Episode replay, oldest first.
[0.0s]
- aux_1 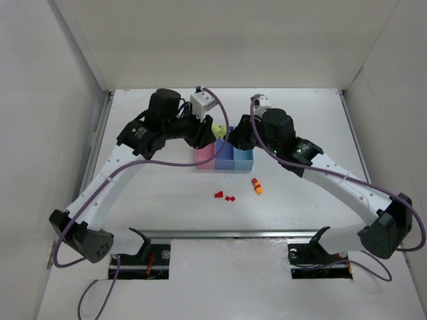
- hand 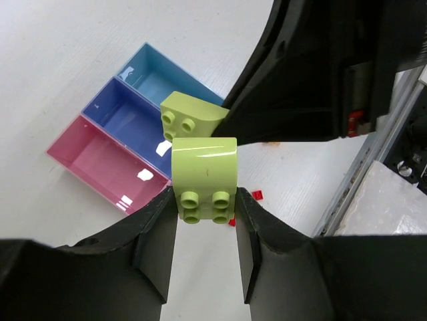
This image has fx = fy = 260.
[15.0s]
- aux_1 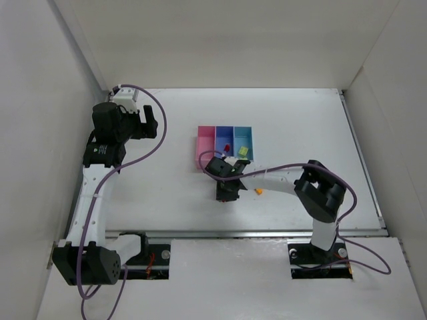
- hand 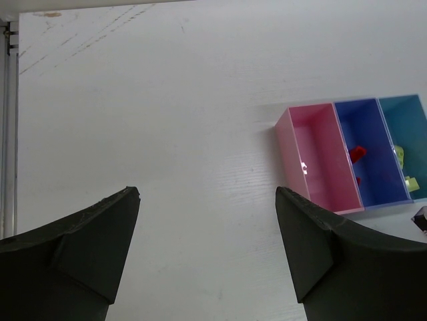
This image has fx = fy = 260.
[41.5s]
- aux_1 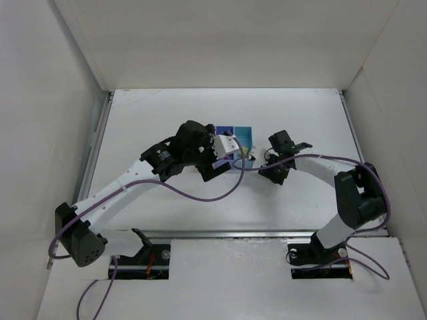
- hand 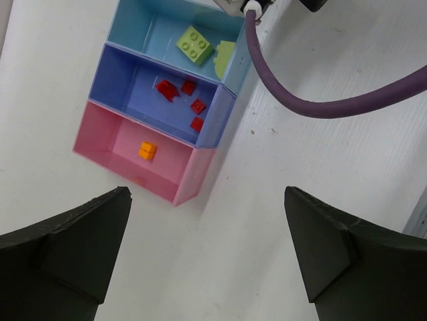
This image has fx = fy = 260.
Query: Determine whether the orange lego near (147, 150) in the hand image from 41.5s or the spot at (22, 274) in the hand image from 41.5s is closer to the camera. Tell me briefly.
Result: The spot at (22, 274) in the hand image from 41.5s.
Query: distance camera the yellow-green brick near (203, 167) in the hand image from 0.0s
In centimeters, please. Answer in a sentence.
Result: It's roughly 12.6 centimetres from the lens.
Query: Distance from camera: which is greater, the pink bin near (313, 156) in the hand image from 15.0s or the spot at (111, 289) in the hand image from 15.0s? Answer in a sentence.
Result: The pink bin near (313, 156) in the hand image from 15.0s sits farther back.
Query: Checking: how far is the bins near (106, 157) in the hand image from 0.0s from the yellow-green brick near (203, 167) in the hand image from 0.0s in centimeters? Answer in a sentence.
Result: They're about 35.4 centimetres apart.
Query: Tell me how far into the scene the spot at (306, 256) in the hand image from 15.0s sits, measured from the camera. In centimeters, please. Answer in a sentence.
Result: It's about 10.0 centimetres away.
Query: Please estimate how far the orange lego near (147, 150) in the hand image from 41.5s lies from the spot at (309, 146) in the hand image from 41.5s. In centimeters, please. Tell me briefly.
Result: Roughly 21.8 centimetres.
